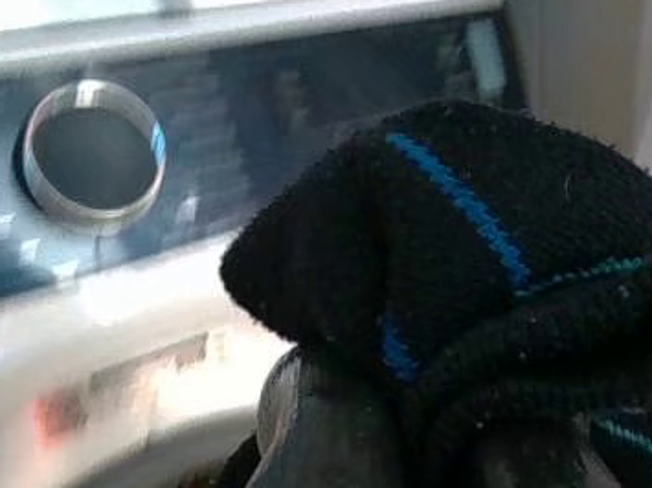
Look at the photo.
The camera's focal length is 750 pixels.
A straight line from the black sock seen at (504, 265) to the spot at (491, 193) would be 0.7 cm long.
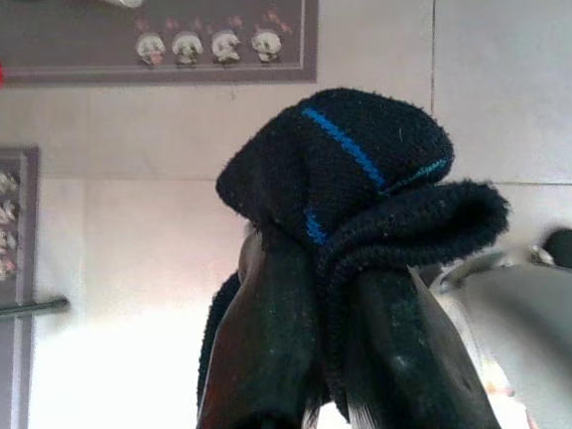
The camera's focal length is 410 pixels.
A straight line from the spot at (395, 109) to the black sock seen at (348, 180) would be 1.9 cm long.
